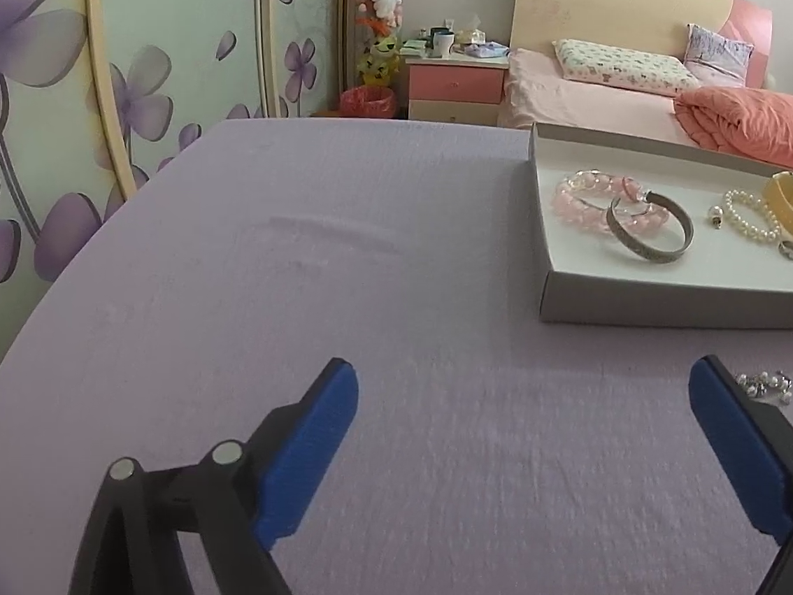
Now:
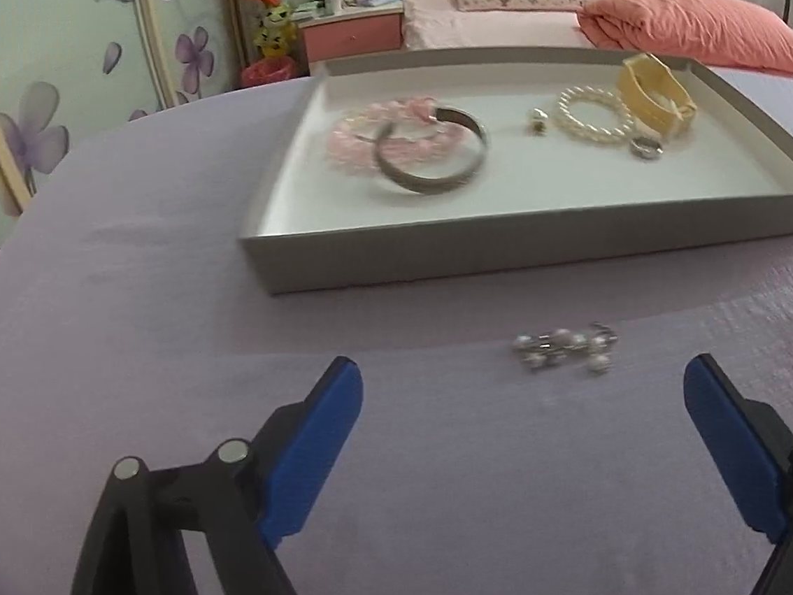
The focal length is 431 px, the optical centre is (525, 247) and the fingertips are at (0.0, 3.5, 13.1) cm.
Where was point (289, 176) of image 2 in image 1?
[541, 224]
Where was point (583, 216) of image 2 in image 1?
[762, 296]
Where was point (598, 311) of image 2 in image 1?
[774, 366]
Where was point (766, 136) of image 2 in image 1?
out of view
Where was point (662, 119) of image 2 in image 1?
out of view
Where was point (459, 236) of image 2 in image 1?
[684, 298]
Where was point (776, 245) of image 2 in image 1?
out of view
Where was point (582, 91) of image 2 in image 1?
[738, 194]
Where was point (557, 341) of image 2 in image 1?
[763, 380]
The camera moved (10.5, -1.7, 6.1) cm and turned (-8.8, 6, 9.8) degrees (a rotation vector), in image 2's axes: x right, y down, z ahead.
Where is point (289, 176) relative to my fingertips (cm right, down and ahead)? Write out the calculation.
Match in image 1: (541, 224)
Lens distortion: too large to triangulate
Depth by eye ≈ 21.2 cm
Right of the camera ≈ -13.2 cm
Down from the camera ≈ -4.0 cm
From the fingertips = (right, down, depth) - fingertips = (-13.2, -4.0, 21.2) - (0.0, 3.5, 13.1) = (-13.2, -7.5, 8.1) cm
Would closing now pinch that exact spot? no
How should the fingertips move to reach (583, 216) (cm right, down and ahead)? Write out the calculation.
Match in image 1: (762, 296)
Lens distortion: too large to triangulate
Depth by eye ≈ 17.5 cm
Right of the camera = (x - centre x) · depth / focal length = (583 - 525) · 17.5 / 431 = 2.4 cm
Down from the camera = (y - centre y) · depth / focal length = (216 - 247) · 17.5 / 431 = -1.3 cm
From the fingertips = (right, down, depth) - fingertips = (2.4, -1.3, 17.5) - (0.0, 3.5, 13.1) = (2.4, -4.8, 4.4) cm
Would closing now pinch that exact spot? no
